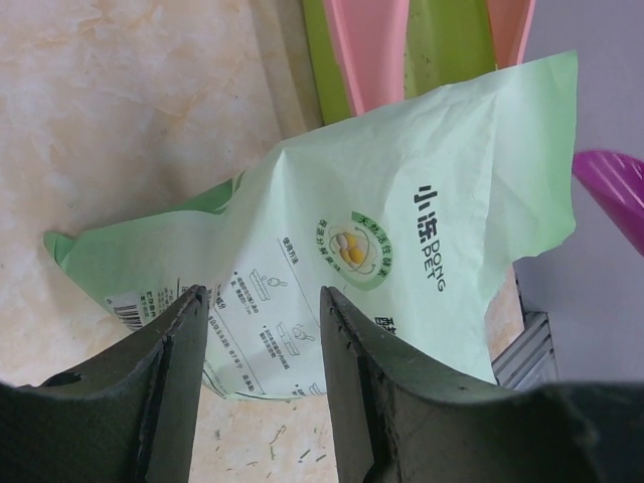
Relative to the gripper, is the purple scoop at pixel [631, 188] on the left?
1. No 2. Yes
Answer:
1
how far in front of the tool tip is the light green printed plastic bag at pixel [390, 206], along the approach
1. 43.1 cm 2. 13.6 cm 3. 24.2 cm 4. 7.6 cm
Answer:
4
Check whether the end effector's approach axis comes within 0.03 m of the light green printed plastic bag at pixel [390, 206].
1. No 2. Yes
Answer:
1
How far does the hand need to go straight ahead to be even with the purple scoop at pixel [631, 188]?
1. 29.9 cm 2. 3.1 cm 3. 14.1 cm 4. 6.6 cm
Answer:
3
